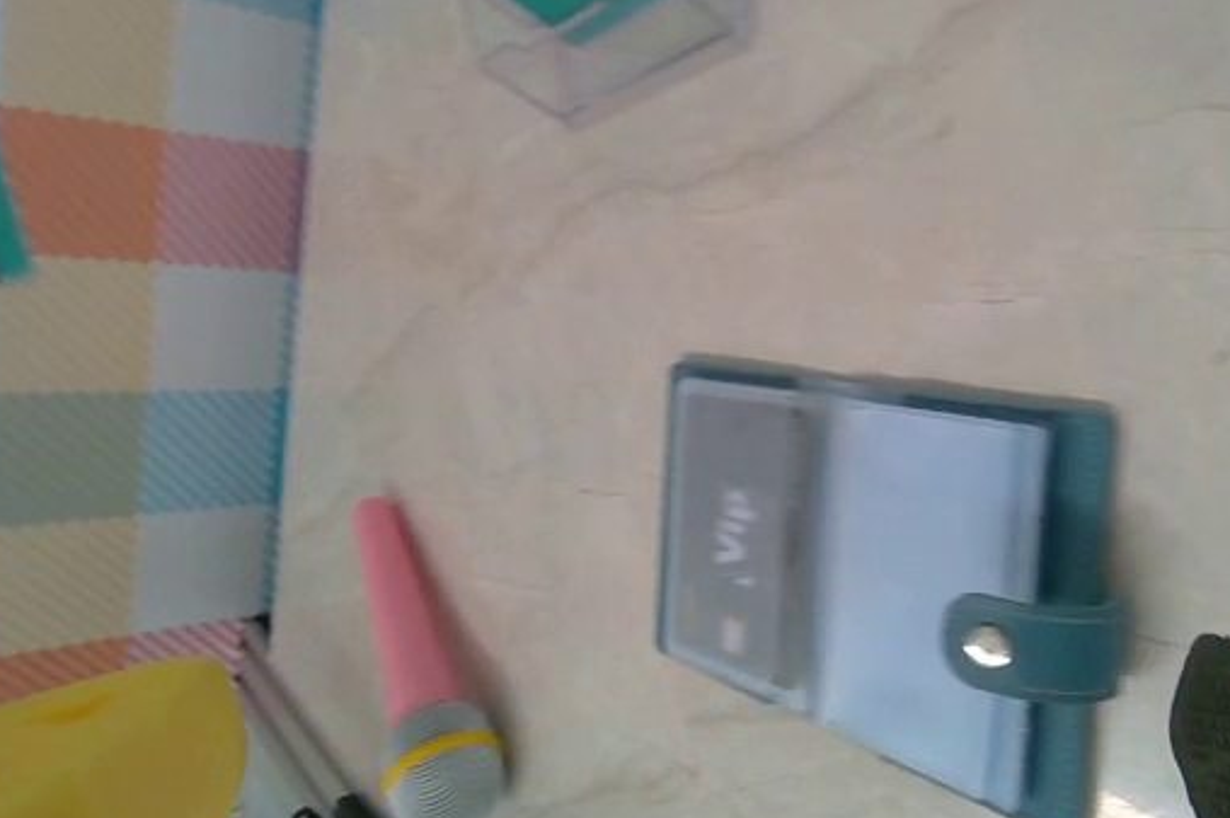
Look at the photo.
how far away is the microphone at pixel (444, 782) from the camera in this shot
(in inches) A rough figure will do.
Around 15 inches

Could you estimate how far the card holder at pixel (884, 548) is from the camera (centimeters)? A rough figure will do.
Around 26 centimeters

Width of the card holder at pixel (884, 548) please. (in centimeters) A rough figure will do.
Around 10 centimeters

